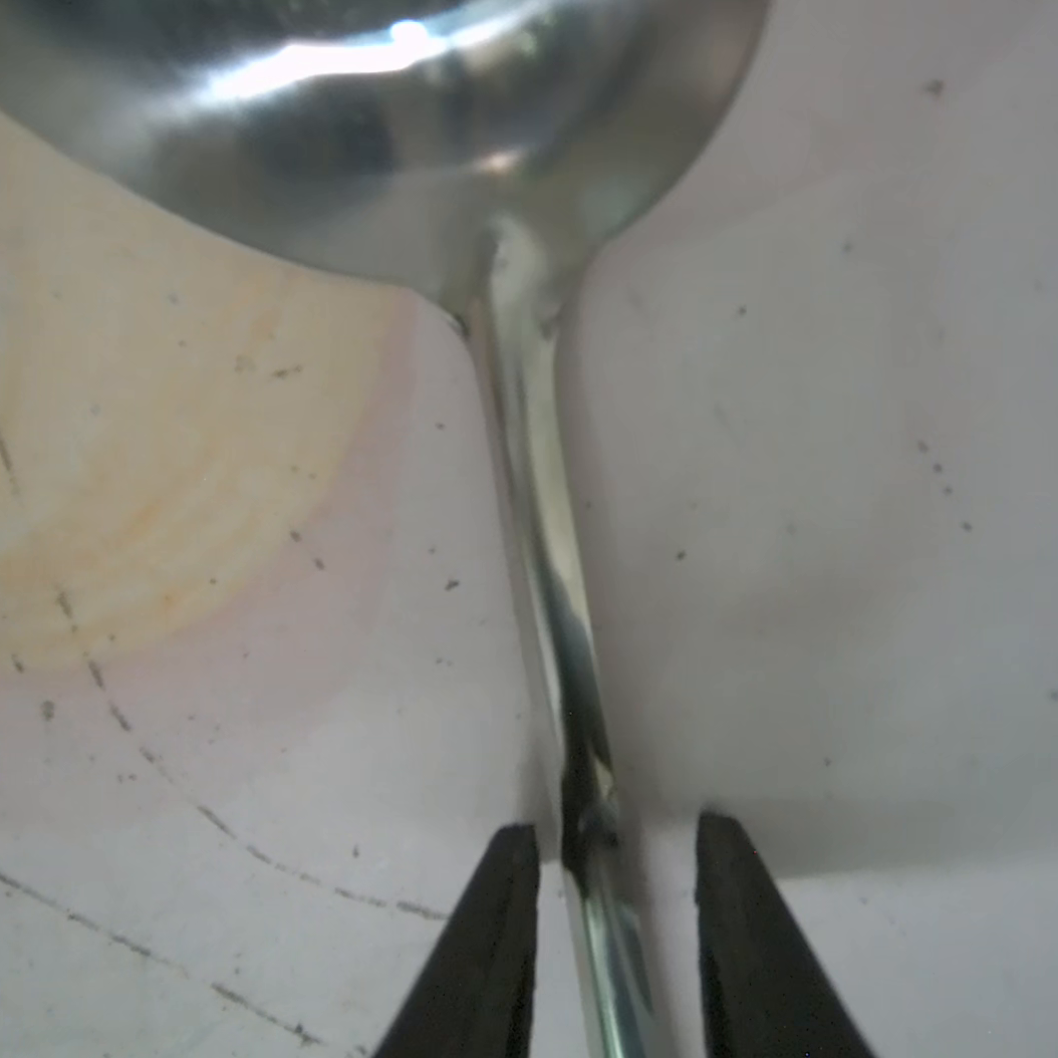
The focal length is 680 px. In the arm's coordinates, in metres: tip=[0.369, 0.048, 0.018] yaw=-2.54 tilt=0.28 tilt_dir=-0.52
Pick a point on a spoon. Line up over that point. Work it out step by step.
Spoon: pixel (413, 83)
Spot straight below the gripper: (613, 852)
Error right in the picture ≈ -0.022 m
Error up in the picture ≈ 0.094 m
Picture right, in the arm's axes = (cos(yaw), sin(yaw)) = (cos(-2.54), sin(-2.54)) = (-0.824, -0.566)
Picture up, in the arm's axes = (-sin(yaw), cos(yaw)) = (0.566, -0.824)
Move = error right × picture right + error up × picture up = -0.022 × (-0.824, -0.566) + 0.094 × (0.566, -0.824) = (0.071, -0.065) m
Goal = tip + move = (0.369, 0.048) + (0.071, -0.065) = (0.440, -0.017) m
Distance to move = √(0.071² + (-0.065)²) = 0.096 m
Already lined up (within 0.02 m)? 0.096 ≥ 0.02, so no
